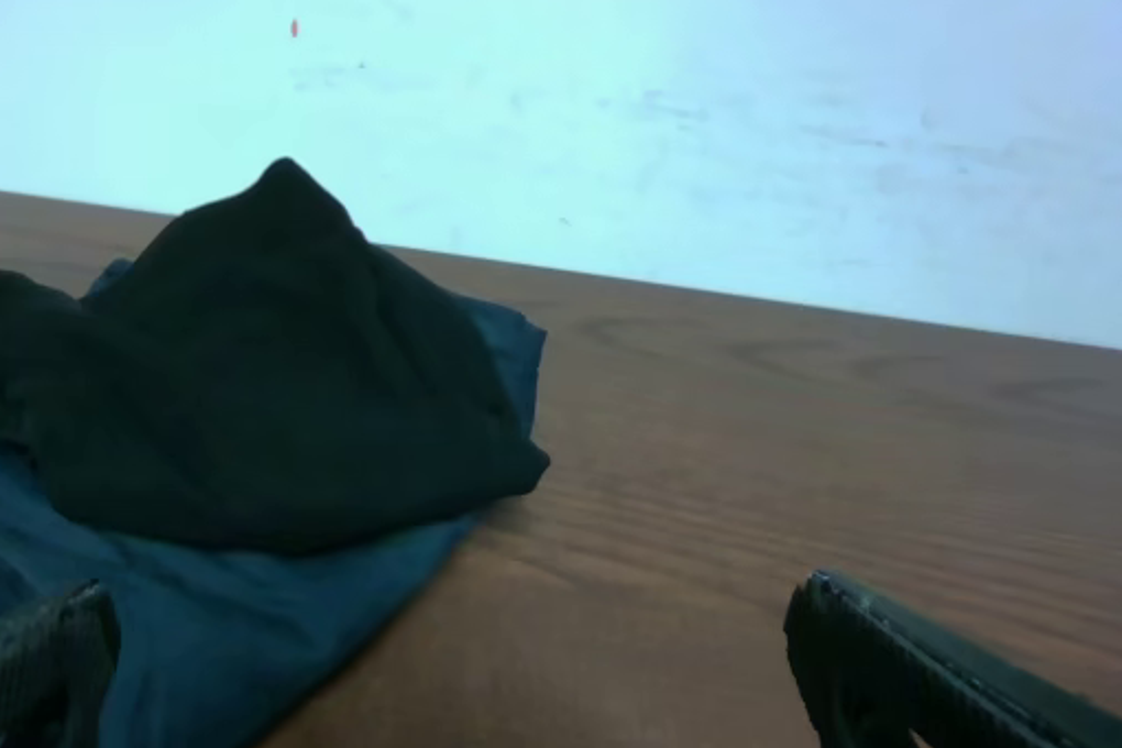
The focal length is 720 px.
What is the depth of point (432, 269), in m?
0.58
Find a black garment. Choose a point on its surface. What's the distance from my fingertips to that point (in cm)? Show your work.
Where the fingertips would meet: pixel (449, 613), depth: about 9.5 cm
Black garment: pixel (254, 403), depth: about 26.6 cm
Forward = object depth - fingertip depth = 26.6 - 9.5 = 17.1 cm
Right of the fingertips: about -7.4 cm
Down from the fingertips: about -1.7 cm
Distance = sqrt(forward^2 + right^2 + down^2) = sqrt(17.1^2 + (-7.4)^2 + (-1.7)^2) = 18.7 cm
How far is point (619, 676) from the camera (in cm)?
28.0
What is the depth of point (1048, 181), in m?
0.53
